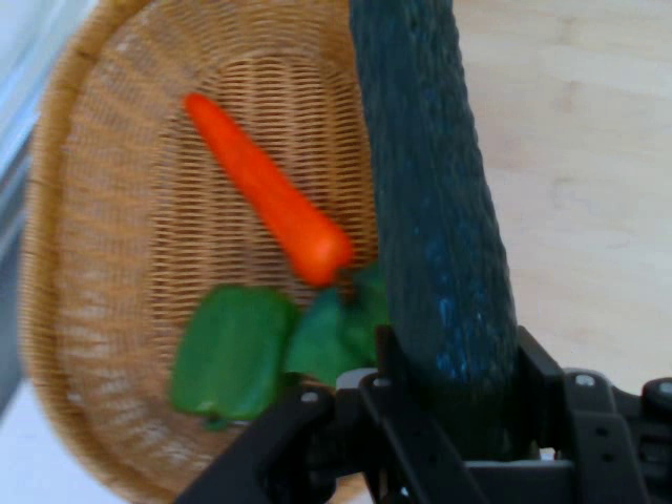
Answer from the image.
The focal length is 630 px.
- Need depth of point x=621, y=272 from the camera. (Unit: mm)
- 393 mm
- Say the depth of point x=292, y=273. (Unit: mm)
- 421 mm
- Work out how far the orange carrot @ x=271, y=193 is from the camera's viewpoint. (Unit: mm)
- 404 mm
